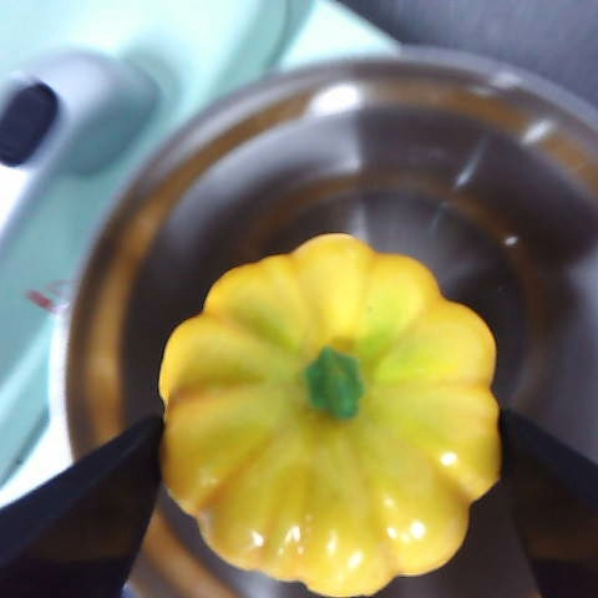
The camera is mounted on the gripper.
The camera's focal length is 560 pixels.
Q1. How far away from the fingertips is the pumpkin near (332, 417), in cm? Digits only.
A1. 2.2

